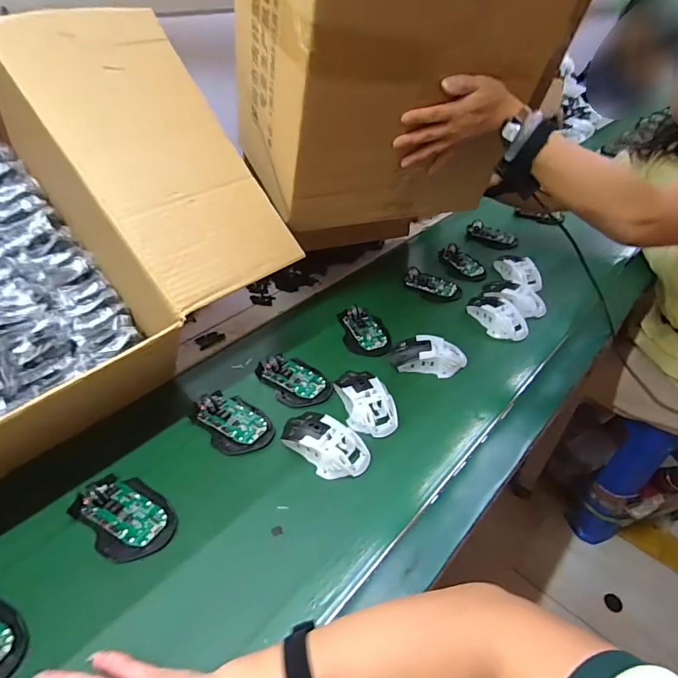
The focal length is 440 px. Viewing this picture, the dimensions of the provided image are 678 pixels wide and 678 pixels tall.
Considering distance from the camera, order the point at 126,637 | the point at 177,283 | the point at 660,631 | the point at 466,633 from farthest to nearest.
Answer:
the point at 660,631 > the point at 177,283 > the point at 126,637 > the point at 466,633

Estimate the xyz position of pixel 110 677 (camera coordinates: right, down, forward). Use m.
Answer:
(-0.182, 0.273, 0.345)

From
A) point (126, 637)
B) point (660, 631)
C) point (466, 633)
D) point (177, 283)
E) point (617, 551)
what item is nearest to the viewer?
point (466, 633)

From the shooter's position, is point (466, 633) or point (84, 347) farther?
point (84, 347)

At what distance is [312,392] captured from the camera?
0.60 meters

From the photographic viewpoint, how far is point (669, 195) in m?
0.50

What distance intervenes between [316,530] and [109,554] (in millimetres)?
211

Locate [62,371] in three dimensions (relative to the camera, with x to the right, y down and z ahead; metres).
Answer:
(-0.334, 0.044, 0.566)

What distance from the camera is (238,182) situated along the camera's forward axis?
1.867ft

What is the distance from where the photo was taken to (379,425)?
551mm

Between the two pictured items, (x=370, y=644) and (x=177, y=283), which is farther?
(x=177, y=283)

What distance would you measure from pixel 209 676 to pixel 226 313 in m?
0.54

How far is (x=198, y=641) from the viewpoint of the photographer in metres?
0.37

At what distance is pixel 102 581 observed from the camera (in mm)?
432

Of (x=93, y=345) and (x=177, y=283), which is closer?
(x=177, y=283)

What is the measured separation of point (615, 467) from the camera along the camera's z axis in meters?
1.08

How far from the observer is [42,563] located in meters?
0.45

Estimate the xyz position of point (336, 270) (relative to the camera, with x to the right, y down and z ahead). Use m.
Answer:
(0.000, -0.125, 0.854)

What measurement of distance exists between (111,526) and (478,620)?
382 mm

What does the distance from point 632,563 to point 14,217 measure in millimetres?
1470

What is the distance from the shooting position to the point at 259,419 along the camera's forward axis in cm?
57.2

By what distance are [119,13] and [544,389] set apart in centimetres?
69.9

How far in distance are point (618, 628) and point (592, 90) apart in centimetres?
204.6
